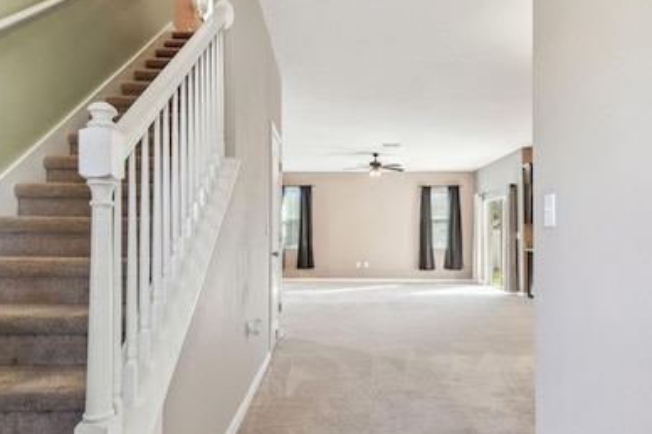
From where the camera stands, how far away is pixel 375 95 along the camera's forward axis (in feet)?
16.5

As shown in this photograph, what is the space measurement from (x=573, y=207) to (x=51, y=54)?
2.72 meters

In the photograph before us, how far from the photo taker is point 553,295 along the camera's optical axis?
1.54m

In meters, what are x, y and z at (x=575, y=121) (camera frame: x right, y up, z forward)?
(0.80, 0.30, 1.45)

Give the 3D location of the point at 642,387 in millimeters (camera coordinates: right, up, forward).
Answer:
(801, -434, 1095)

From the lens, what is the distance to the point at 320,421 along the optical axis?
2337mm

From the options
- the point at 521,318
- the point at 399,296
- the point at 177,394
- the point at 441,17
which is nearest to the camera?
the point at 177,394

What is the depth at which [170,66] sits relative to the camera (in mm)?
1611

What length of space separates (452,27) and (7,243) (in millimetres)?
3184

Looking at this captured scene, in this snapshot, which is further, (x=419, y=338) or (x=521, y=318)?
(x=521, y=318)

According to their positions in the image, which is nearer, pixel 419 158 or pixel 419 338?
pixel 419 338

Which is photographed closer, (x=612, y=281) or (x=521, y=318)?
(x=612, y=281)

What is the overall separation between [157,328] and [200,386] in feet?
1.45

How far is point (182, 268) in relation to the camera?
1.57 m

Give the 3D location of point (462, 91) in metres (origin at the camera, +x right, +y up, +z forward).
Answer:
(1.49, 1.34, 4.94)

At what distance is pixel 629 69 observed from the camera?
1.20 metres

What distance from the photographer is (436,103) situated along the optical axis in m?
5.38

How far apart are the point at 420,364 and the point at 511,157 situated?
5.91 meters

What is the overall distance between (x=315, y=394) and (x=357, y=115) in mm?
3934

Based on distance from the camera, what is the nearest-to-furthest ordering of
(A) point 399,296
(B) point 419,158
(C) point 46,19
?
(C) point 46,19, (A) point 399,296, (B) point 419,158

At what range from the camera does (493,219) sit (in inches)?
373

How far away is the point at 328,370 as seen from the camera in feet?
10.6

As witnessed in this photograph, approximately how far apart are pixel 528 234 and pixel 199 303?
7.16 metres
